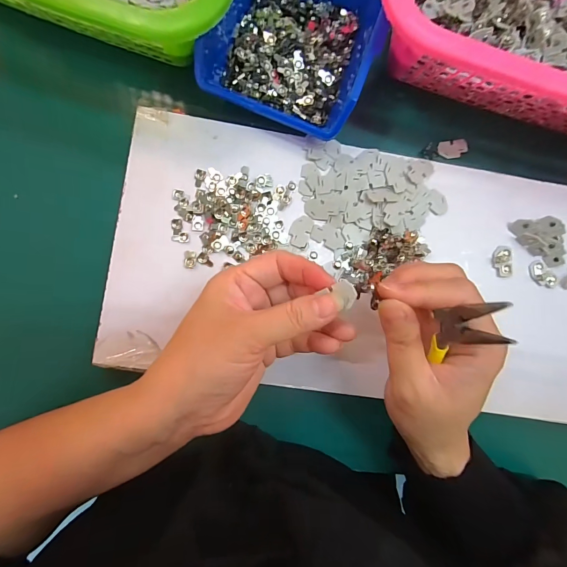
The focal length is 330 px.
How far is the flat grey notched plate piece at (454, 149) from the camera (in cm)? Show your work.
Edges: (436, 151), (468, 147)
True size ≈ 2.9 cm
Size in pixels = sqrt((468 - 436)^2 + (151 - 147)^2) = 32 px
Depth = focal length * true size / size in pixels = 330 * 2.9 / 32 = 29.9 cm
